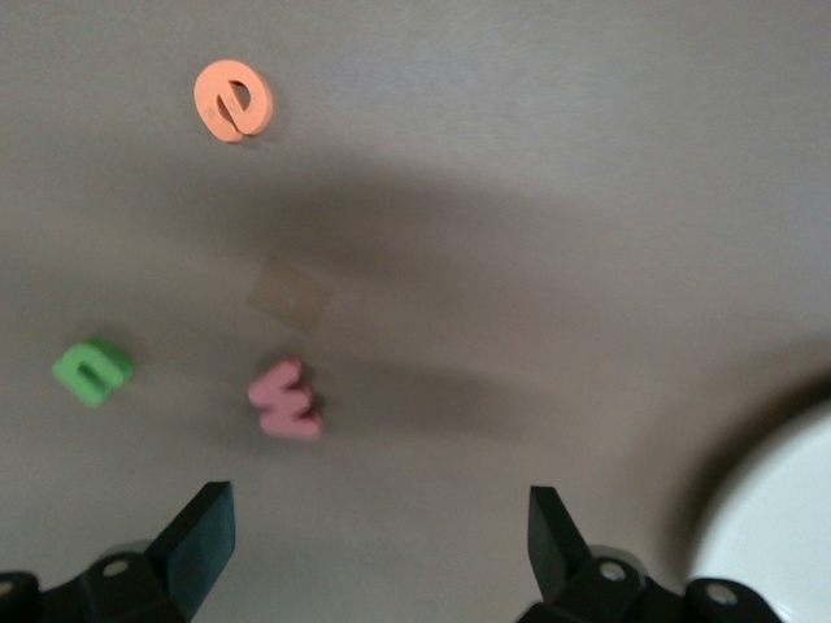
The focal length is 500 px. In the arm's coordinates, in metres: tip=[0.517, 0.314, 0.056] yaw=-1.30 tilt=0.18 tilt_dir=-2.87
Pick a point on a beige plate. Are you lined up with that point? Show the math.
Beige plate: at (779, 521)
Going straight down, the gripper lands at: (392, 408)
Offset right in the image: about 0.179 m
Offset up in the image: about -0.057 m
Image right, in the arm's axes = (cos(yaw), sin(yaw)) = (cos(-1.30), sin(-1.30)) = (0.267, -0.964)
Image up, in the arm's axes = (-sin(yaw), cos(yaw)) = (0.964, 0.267)
Move = offset right * image right + offset up * image up = 0.179 * (0.267, -0.964) + (-0.057) * (0.964, 0.267) = (-0.007, -0.188) m
Target = tip + move = (0.517, 0.314) + (-0.007, -0.188) = (0.510, 0.126) m
Length of the move = sqrt((-0.007)^2 + (-0.188)^2) = 0.188 m
Lined up (within 0.02 m)? 0.188 >= 0.02, so no
